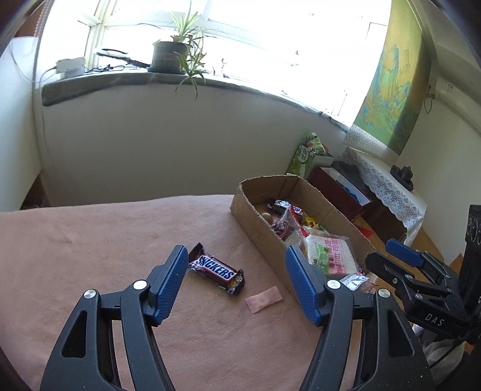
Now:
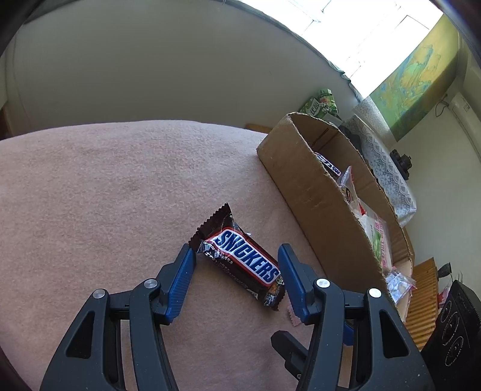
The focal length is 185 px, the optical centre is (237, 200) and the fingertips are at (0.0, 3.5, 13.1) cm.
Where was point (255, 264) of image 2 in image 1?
[217, 270]
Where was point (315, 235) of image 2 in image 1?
[267, 256]
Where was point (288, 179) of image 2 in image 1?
[246, 224]
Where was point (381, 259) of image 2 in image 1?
[333, 266]
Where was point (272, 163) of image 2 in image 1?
[237, 215]
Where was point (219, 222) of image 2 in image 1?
[197, 253]
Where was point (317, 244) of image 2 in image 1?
[271, 262]
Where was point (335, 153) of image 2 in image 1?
[301, 195]
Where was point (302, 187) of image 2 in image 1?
[252, 227]
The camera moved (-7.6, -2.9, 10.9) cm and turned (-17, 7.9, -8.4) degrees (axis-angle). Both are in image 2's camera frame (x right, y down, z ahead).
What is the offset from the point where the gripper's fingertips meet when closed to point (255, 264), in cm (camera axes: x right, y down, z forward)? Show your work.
Same point in image 1: (217, 270)
Lens distortion: small
Without the rotation = (217, 270) rotated by (17, -7.9, 8.4) degrees = (187, 208)
Parallax in x = 187 - 255 = -68 px
Pixels from centre = 187 - 237 = -50 px
Depth = (focal length * move right - pixels from centre * move ahead) / parallax = (185 * (-7.6) - (-50) * 10.9) / (-68) = (-1406 - (-545)) / (-68) = -861 / (-68) = 12.7 cm
Right of the camera: about 1.3 cm
Down from the camera: about 4.7 cm
From the fingertips = (right, down, depth) - fingertips = (1.3, 4.7, 12.7) - (0.0, 3.5, 13.1) = (1.3, 1.2, -0.4) cm
Between the fingers? maybe
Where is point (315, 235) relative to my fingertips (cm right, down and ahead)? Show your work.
Same point in image 1: (267, 256)
Lens distortion: small
Without the rotation = (267, 256) rotated by (17, -7.9, 8.4) degrees = (236, 201)
Parallax in x = 236 - 315 = -79 px
Pixels from centre = 236 - 237 = -1 px
Depth = (focal length * move right - pixels from centre * move ahead) / parallax = (185 * (-7.6) - (-1) * 10.9) / (-79) = (-1406 - (-10.9)) / (-79) = -1395.1 / (-79) = 17.7 cm
Right of the camera: about 8.1 cm
Down from the camera: about 3.7 cm
From the fingertips = (right, down, depth) - fingertips = (8.1, 3.7, 17.7) - (0.0, 3.5, 13.1) = (8.1, 0.2, 4.6) cm
Between the fingers? no
